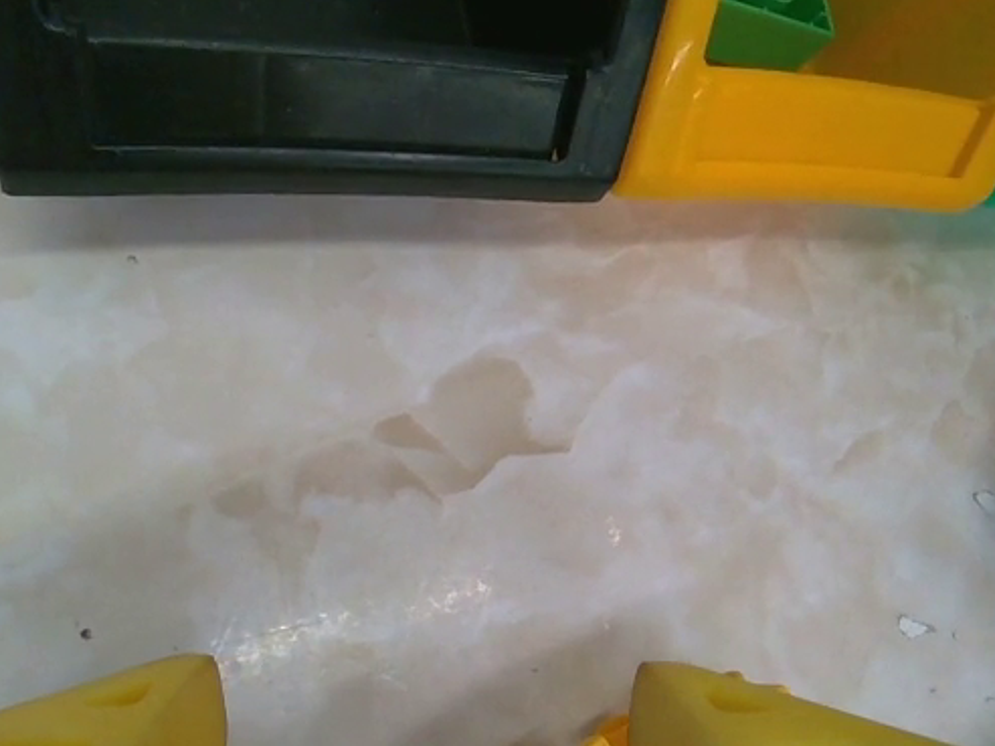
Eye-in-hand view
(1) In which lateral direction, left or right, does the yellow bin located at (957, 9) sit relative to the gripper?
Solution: Right
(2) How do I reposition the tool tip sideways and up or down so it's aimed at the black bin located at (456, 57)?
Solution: 5 mm right and 66 mm up
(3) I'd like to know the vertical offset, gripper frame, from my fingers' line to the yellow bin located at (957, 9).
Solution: 76 mm up
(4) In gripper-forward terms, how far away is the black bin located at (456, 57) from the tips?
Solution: Approximately 94 mm
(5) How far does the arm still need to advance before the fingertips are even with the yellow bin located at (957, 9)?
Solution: Approximately 167 mm
